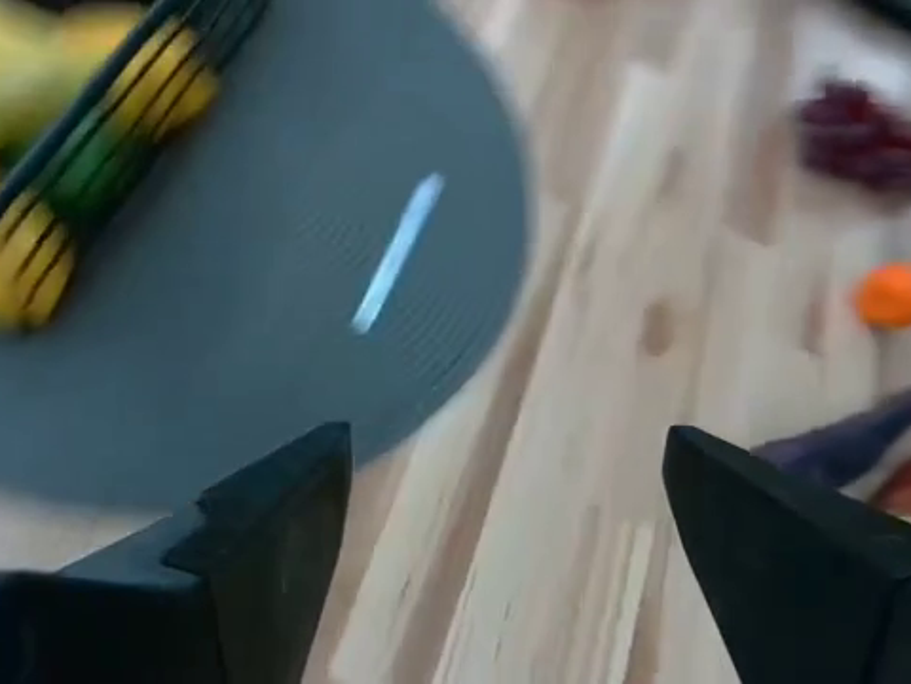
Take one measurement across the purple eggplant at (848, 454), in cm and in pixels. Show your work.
Real span ~ 3.3 cm
Opposite edges: (837, 423), (858, 478)
Span in pixels = sqrt((858 - 837)**2 + (478 - 423)**2) = 59 px
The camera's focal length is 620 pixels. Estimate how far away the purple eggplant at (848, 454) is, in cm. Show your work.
Distance from the camera = focal length * real span / span in pixels = 620 * 3.3 / 59 = 34.7 cm
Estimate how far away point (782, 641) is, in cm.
7.5
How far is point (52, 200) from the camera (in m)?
0.249
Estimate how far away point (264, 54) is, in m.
0.343
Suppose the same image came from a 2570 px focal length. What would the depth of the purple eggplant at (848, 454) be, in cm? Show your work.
Distance from the camera = focal length * real span / span in pixels = 2570 * 3.3 / 59 = 143.7 cm
